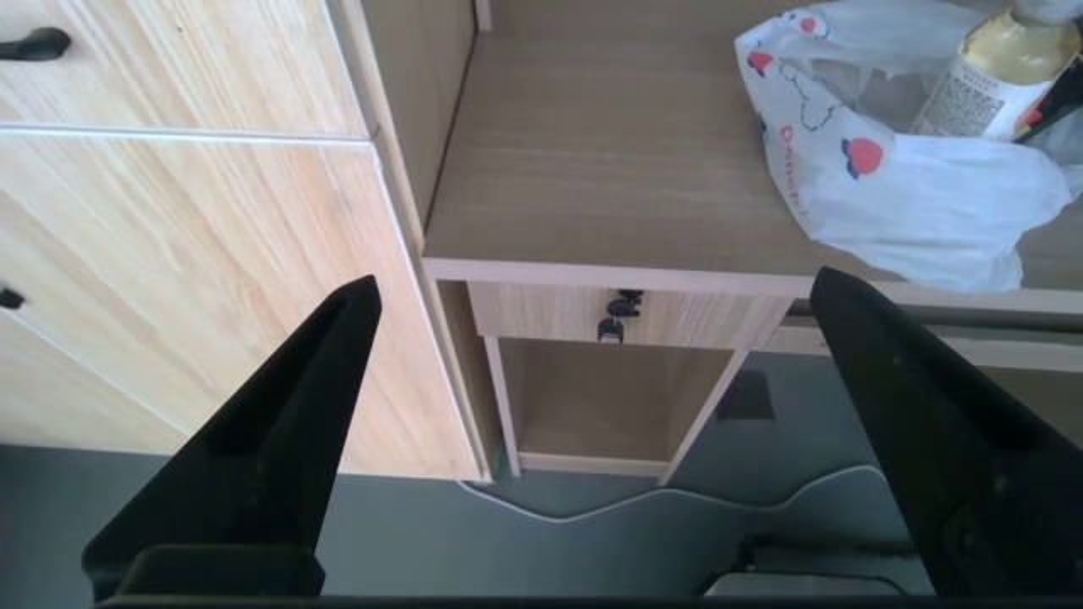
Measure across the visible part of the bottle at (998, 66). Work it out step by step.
Actual size ≈ 6.5 cm
Opposite edges: (964, 43), (1042, 97)
Apparent size = √((1042 - 964)² + (97 - 43)²) = 95 px
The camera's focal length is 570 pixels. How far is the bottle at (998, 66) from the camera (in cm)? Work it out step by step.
Distance = focal length · actual size / apparent size = 570 · 6.5 / 95 = 39.0 cm
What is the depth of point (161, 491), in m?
0.076
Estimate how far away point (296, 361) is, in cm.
10.0
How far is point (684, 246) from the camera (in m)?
0.456
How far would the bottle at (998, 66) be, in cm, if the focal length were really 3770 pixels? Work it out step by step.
Distance = focal length · actual size / apparent size = 3770 · 6.5 / 95 = 257.9 cm
